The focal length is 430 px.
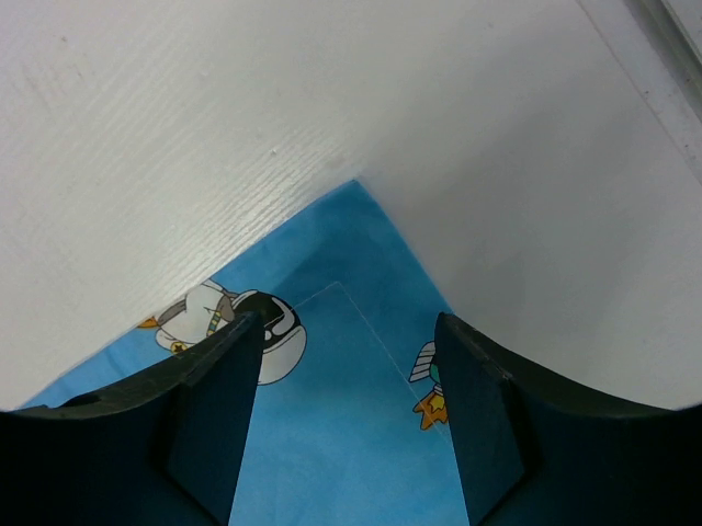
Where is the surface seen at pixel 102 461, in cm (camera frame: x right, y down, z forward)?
(-3.2, 2.6, 5.6)

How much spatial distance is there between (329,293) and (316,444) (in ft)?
0.20

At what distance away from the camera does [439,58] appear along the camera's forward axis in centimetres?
13.5

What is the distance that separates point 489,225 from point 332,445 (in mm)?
102

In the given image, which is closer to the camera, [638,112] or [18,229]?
[638,112]

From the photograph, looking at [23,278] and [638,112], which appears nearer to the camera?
[638,112]

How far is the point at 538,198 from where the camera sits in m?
0.14

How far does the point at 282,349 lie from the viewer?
162mm

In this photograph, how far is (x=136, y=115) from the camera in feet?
0.49

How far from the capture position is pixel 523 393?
0.250ft

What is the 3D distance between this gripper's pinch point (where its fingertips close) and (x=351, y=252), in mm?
24

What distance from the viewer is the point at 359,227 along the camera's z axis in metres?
0.15

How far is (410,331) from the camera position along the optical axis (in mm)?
156

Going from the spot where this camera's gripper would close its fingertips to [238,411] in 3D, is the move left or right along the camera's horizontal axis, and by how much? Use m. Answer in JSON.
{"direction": "left", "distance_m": 0.030}

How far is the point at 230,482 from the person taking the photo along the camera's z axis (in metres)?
0.11

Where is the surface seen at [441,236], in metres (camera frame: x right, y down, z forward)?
(0.032, -0.009, 0.148)

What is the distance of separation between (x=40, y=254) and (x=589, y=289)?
20.4 centimetres

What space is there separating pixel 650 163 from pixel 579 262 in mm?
38

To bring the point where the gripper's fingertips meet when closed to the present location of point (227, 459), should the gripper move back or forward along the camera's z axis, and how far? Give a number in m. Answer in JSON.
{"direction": "back", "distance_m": 0.040}

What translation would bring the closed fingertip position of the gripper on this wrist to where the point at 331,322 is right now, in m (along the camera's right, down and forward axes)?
(-0.006, 0.002, 0.009)

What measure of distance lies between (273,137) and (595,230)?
0.367 ft

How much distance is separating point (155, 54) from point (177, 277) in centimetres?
7.8

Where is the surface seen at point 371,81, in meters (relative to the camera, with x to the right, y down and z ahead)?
(0.008, -0.058, 0.139)

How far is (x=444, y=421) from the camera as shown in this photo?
16.2 cm

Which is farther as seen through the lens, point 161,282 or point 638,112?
point 161,282
